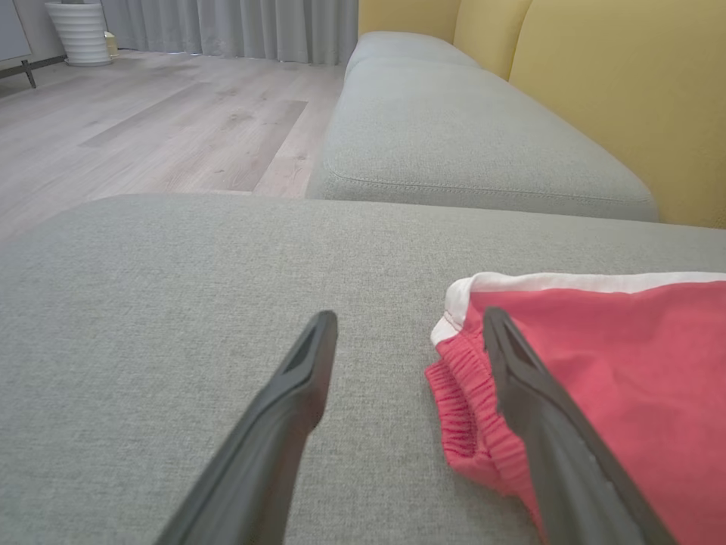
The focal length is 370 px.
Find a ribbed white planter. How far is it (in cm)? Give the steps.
Position in the image: (79, 25)
Opposite edges: (60, 36), (104, 28)
Apparent size = sqrt((104 - 60)^2 + (36 - 28)^2) = 45 px
Physical size: about 27.9 cm
Depth = focal length * physical size / apparent size = 370 * 27.9 / 45 = 229.4 cm
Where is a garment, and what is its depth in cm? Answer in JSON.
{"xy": [701, 360], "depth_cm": 20.6}
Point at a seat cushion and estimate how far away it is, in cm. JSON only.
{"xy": [442, 138], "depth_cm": 59.2}
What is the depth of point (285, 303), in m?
0.23
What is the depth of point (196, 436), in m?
0.16
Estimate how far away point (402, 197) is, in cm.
51.9
